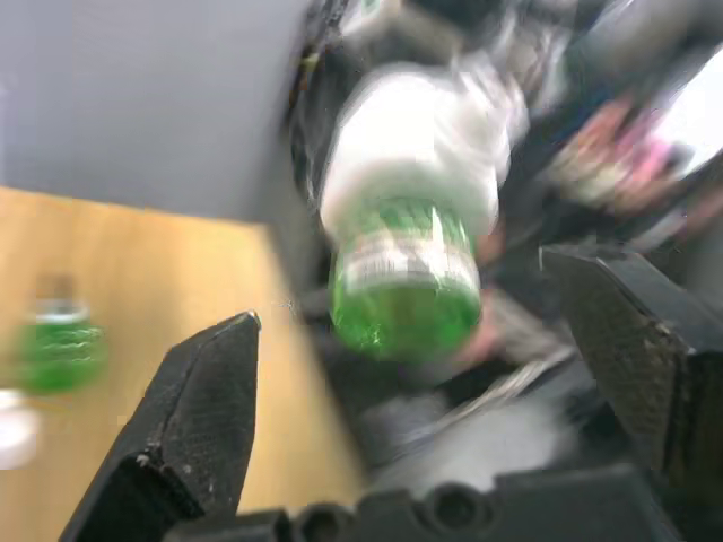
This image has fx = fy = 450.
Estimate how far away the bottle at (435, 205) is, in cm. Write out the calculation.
Physical span ≈ 4.9 cm
Opposite edges: (325, 179), (495, 220)
Span in the image = √((495 - 325)² + (220 - 179)²) = 175 px
Depth = focal length · physical span / span in the image = 450 · 4.9 / 175 = 12.6 cm
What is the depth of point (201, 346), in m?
0.083
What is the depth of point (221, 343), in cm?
8.8
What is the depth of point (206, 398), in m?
0.075
